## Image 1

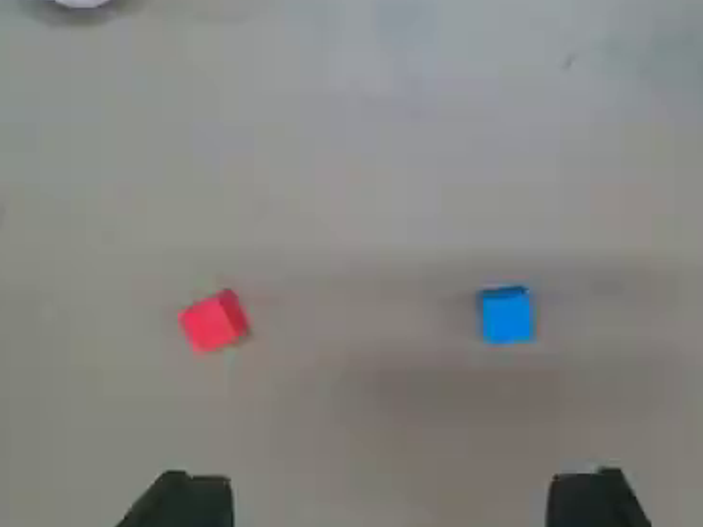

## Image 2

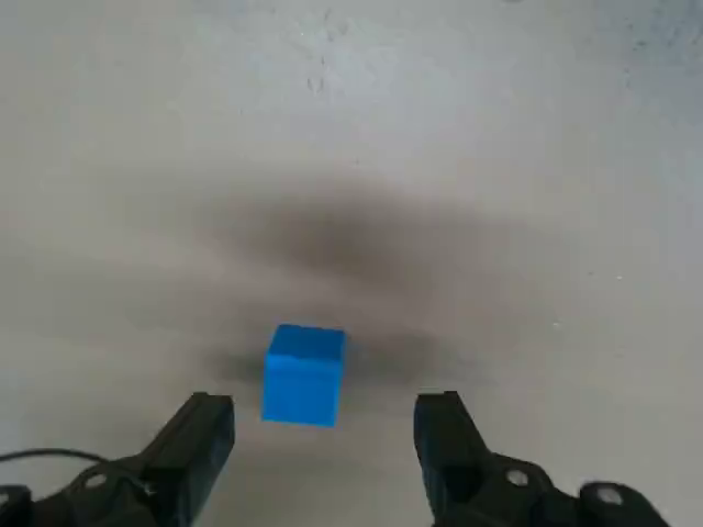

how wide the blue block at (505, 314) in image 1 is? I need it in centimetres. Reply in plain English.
The real width of the blue block at (505, 314) in image 1 is roughly 4.1 centimeters.

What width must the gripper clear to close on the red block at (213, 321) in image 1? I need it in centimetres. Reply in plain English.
To fit around the red block at (213, 321) in image 1, the fingers should spread 4.8 centimeters.

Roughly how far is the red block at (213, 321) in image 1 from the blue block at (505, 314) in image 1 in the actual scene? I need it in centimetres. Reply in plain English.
In the real scene, the red block at (213, 321) in image 1 and the blue block at (505, 314) in image 1 are separated by 22.0 centimeters, point to point.

